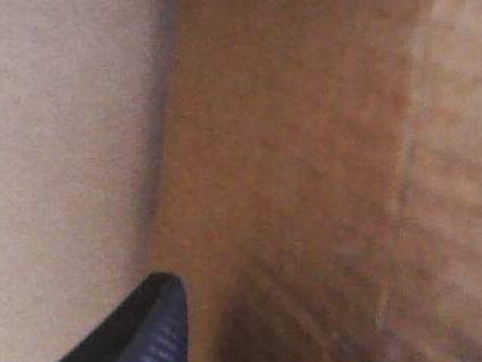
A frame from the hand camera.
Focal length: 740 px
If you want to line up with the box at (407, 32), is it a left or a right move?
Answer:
right
